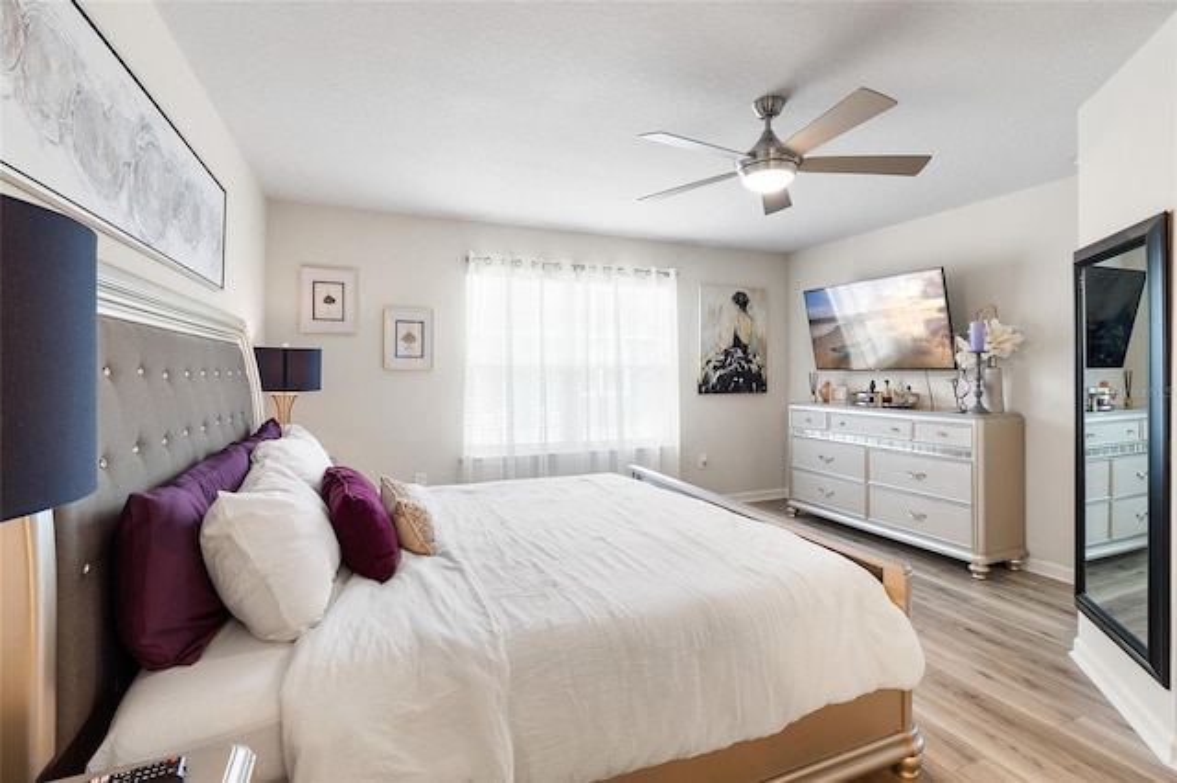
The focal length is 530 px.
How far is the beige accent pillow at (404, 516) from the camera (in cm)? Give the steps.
Opposite edges: (391, 477), (422, 555)
Physical size ≈ 30.0 cm
Size in the image = √((422 - 391)² + (555 - 477)²) = 84 px
Depth = focal length × physical size / size in the image = 530 × 30.0 / 84 = 189.3 cm
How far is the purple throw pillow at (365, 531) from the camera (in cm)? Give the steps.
Opposite edges: (342, 465), (380, 583)
Physical size ≈ 38.7 cm
Size in the image = √((380 - 342)² + (583 - 465)²) = 124 px
Depth = focal length × physical size / size in the image = 530 × 38.7 / 124 = 165.4 cm
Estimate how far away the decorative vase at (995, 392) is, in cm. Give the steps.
Opposite edges: (992, 366), (994, 412)
Physical size ≈ 33.3 cm
Size in the image = √((994 - 992)² + (412 - 366)²) = 46 px
Depth = focal length × physical size / size in the image = 530 × 33.3 / 46 = 383.7 cm
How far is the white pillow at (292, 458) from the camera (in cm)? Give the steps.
Opposite edges: (260, 442), (332, 466)
Physical size ≈ 27.6 cm
Size in the image = √((332 - 260)² + (466 - 442)²) = 76 px
Depth = focal length × physical size / size in the image = 530 × 27.6 / 76 = 192.5 cm
